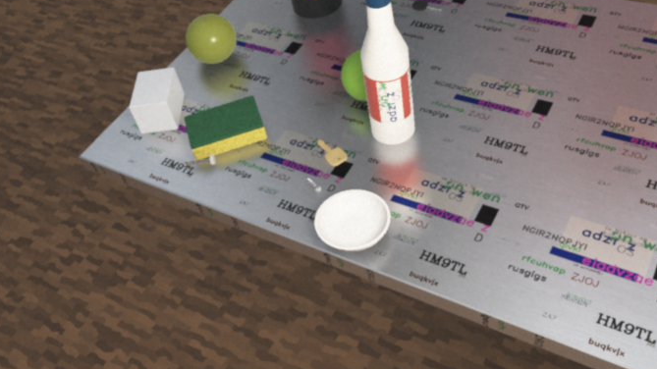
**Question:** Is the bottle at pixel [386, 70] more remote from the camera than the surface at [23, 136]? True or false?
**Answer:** false

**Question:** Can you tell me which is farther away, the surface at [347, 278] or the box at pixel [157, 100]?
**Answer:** surface at [347, 278]

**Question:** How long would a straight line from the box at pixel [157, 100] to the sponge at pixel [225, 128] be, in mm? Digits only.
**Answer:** 114

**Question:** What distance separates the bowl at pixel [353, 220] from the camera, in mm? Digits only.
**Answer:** 898

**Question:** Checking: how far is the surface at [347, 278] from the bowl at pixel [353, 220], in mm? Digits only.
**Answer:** 947

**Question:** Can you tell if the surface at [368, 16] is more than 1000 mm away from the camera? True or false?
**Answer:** false

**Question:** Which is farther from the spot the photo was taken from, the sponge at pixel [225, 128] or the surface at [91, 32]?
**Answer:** surface at [91, 32]

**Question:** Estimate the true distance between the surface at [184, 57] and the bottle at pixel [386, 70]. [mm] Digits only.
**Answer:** 444

